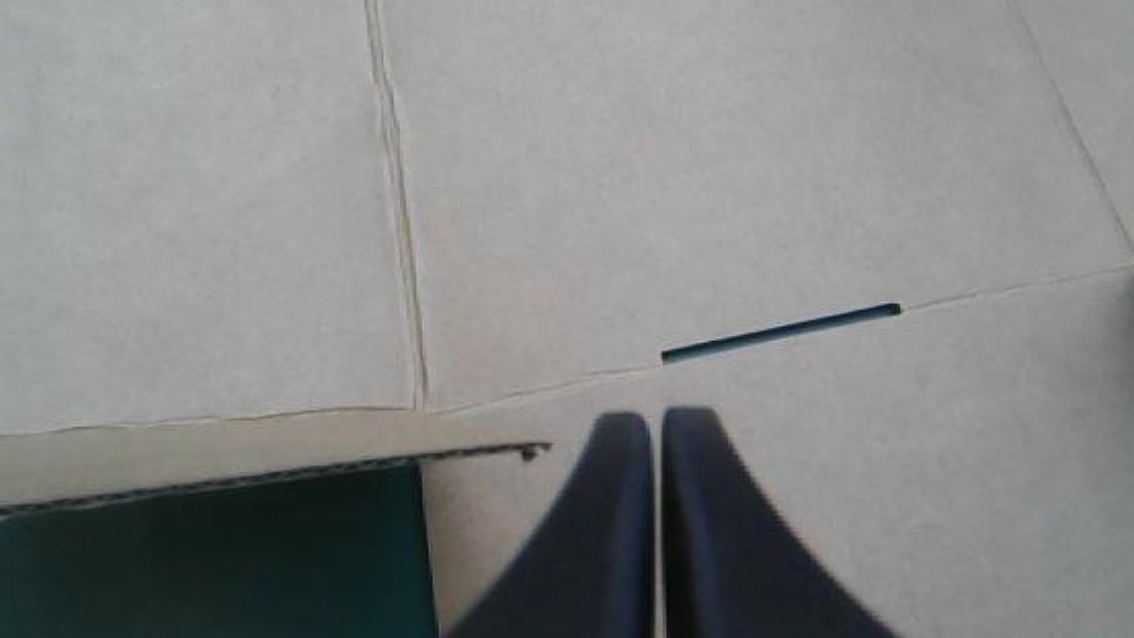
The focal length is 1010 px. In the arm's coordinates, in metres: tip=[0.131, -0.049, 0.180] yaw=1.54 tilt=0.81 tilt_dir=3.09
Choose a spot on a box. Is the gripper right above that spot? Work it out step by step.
Box: at (718, 85)
Spot straight below the gripper: (651, 583)
Error right in the image ≈ 0.021 m
Error up in the image ≈ 0.126 m
Image right, in the arm's axes = (cos(yaw), sin(yaw)) = (cos(1.54), sin(1.54)) = (0.031, 1.000)
Image up, in the arm's axes = (-sin(yaw), cos(yaw)) = (-1.000, 0.031)
Move = error right × image right + error up × image up = 0.021 × (0.031, 1.000) + 0.126 × (-1.000, 0.031) = (-0.125, 0.025) m
Target = tip + move = (0.131, -0.049) + (-0.125, 0.025) = (0.006, -0.024) m
Distance to move = √((-0.125)² + 0.025²) = 0.127 m
Lined up (within 0.02 m)? 0.127 ≥ 0.02, so no
